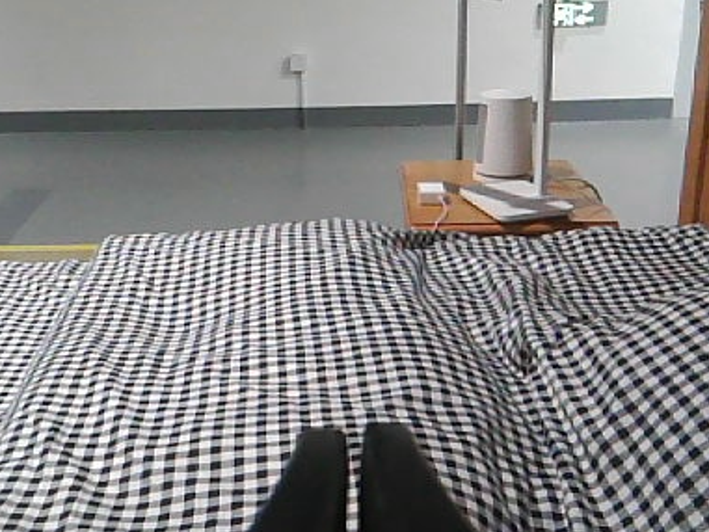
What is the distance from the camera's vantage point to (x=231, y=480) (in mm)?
800

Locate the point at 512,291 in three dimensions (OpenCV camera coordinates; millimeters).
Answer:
(216, 35, 1244)

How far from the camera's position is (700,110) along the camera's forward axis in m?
1.523

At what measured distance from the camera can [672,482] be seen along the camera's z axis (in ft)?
2.580

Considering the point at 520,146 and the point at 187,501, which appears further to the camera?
the point at 520,146

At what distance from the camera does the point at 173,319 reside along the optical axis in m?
1.181

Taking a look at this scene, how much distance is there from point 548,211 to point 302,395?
2.990 feet

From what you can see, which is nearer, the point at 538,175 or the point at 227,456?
the point at 227,456

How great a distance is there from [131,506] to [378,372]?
298 millimetres

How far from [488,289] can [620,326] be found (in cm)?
29.7

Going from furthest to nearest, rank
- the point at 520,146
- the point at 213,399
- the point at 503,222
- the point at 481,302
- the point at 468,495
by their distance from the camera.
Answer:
the point at 520,146 → the point at 503,222 → the point at 481,302 → the point at 213,399 → the point at 468,495

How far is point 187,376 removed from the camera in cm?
101.1

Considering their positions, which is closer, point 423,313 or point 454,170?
point 423,313

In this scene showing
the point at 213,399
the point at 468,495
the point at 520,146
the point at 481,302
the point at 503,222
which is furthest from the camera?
the point at 520,146

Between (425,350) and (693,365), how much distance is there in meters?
0.285

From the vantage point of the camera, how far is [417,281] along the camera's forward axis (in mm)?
1272

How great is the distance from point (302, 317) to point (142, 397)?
0.764 ft

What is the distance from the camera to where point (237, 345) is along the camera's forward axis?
107.2cm

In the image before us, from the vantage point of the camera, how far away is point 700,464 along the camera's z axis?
2.550ft

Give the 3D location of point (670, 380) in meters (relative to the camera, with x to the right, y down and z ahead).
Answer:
(0.299, 0.108, 0.871)

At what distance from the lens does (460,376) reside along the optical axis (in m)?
0.989

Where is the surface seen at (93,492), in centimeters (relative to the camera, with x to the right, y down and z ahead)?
(-22.7, 19.8, 80.9)

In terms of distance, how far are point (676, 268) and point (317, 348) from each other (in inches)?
24.03
